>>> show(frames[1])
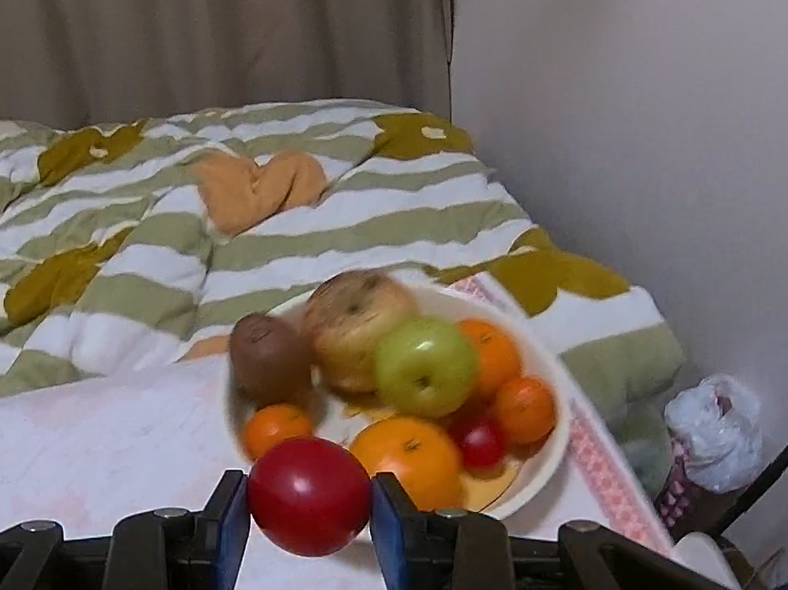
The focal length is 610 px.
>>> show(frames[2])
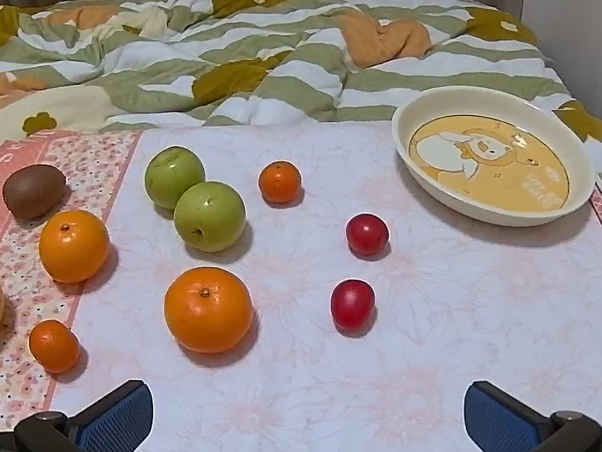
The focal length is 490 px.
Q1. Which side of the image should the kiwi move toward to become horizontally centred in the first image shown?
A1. right

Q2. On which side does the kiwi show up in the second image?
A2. left

